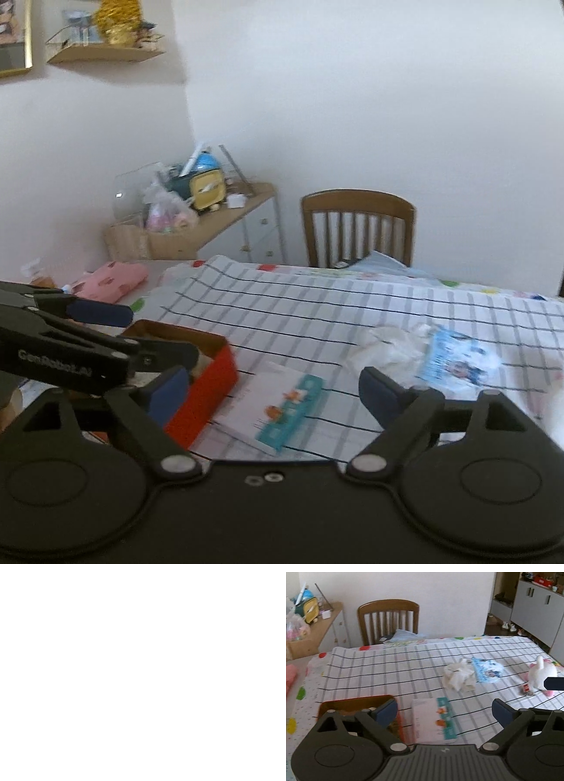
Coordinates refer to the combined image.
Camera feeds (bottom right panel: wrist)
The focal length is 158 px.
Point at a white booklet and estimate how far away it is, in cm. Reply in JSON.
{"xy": [433, 720], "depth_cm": 30.9}
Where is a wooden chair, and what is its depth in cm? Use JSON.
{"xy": [387, 619], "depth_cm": 108.9}
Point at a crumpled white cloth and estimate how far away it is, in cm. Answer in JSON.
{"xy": [459, 676], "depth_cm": 43.4}
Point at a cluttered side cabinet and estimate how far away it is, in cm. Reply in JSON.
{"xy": [320, 621], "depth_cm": 67.1}
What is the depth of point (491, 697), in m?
0.404
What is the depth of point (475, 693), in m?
0.413
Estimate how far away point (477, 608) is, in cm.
137.1
